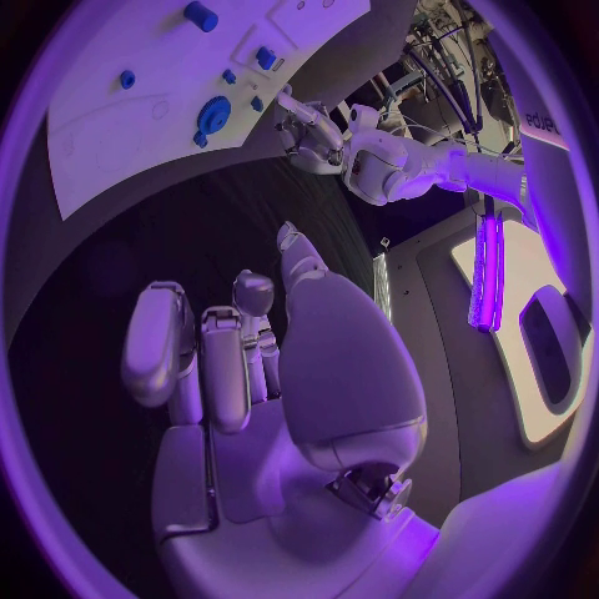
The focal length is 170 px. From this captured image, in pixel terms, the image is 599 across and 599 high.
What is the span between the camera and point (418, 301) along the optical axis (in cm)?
168.0

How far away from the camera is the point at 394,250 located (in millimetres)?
2549

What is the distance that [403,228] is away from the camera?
240.8 centimetres

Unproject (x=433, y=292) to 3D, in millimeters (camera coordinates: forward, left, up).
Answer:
(1584, -1633, 62)

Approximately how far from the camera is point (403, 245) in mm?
2467

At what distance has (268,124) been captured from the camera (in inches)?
14.13

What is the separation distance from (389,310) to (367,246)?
3.859 feet

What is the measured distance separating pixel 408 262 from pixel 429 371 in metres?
1.439

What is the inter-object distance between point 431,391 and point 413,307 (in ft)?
2.772

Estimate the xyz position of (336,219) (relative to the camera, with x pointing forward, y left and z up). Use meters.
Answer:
(2.012, -0.527, 0.817)

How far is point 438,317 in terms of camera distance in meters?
1.384

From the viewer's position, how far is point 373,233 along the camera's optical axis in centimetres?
258.0

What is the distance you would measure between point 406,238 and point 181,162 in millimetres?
3139

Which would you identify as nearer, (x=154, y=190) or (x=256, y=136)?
(x=154, y=190)

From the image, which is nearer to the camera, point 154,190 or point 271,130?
point 154,190

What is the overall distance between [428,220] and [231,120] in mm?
3199

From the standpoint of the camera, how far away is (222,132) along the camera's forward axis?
0.832 feet

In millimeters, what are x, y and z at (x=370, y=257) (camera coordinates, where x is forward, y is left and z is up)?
(2697, -1293, 573)

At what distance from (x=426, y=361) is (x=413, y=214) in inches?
79.89

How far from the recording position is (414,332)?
1.507 m
